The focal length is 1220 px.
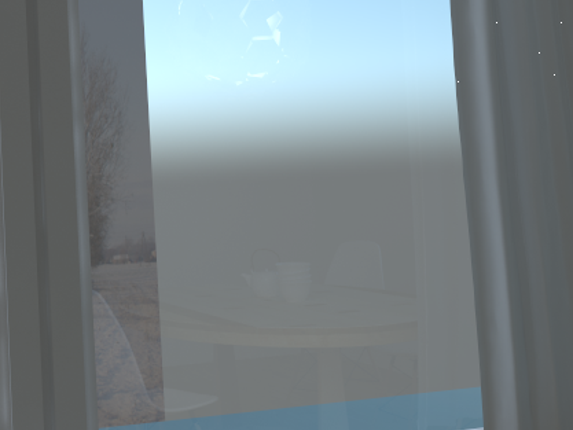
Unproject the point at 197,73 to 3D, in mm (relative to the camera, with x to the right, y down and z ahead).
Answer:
(-196, -311, 2666)

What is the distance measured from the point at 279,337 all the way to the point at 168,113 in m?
0.55

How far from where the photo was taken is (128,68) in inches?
103

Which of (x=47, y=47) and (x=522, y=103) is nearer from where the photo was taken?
(x=47, y=47)

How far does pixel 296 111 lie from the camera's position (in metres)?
2.75

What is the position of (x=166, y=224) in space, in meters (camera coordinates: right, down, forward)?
(-0.26, 0.02, 2.64)

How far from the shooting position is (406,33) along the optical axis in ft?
9.37

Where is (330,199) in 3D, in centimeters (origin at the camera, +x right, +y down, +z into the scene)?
(10, -4, 279)

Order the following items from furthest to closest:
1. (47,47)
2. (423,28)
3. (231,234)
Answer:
(423,28) → (231,234) → (47,47)

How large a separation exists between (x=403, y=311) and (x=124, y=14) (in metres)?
0.92

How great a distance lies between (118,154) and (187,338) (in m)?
0.42

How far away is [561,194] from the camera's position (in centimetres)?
278

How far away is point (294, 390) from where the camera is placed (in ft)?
9.03

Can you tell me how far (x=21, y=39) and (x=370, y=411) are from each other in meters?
1.13

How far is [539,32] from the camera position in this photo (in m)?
2.78

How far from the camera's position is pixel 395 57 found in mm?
2846

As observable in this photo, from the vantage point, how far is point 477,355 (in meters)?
2.92

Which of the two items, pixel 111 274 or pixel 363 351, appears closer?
pixel 111 274

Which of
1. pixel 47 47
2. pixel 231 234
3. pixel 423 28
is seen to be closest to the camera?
pixel 47 47

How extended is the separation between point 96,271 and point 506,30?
1068 millimetres

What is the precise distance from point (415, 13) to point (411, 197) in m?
0.43

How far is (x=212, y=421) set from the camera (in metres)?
2.68

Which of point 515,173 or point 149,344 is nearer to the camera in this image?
point 149,344
